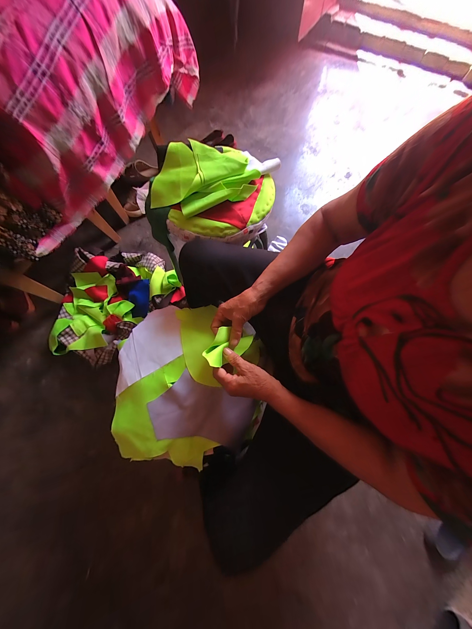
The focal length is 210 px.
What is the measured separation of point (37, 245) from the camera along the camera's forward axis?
687mm

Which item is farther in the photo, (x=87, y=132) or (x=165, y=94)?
(x=165, y=94)

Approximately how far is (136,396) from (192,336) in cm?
17.9

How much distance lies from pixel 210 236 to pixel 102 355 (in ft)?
2.109

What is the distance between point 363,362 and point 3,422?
1168 mm

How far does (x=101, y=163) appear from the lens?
68.2cm

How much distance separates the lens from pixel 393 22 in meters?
1.200

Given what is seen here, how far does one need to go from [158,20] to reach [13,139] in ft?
1.915

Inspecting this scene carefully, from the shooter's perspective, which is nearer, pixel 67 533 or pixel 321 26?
pixel 67 533

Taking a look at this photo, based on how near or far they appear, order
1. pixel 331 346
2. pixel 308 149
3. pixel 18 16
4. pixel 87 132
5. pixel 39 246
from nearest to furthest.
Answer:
pixel 331 346, pixel 18 16, pixel 87 132, pixel 39 246, pixel 308 149

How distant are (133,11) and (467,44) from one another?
1660 mm

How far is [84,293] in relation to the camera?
0.883 metres

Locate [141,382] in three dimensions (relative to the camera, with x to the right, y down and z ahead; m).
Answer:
(-0.213, 0.153, 0.479)

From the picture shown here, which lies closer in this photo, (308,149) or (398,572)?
(398,572)

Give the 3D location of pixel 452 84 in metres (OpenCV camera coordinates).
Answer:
(1.172, -1.244, 1.147)

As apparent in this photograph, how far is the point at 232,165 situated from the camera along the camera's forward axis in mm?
503

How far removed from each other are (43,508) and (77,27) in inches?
53.05

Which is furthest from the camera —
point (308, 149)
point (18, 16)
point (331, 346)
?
point (308, 149)

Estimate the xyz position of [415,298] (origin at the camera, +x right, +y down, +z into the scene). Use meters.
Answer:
(0.171, -0.015, 0.202)

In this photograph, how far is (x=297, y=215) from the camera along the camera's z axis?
1039 mm

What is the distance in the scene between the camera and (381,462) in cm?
28.8

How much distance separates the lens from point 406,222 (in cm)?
22.5

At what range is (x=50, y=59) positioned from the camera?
0.478 metres
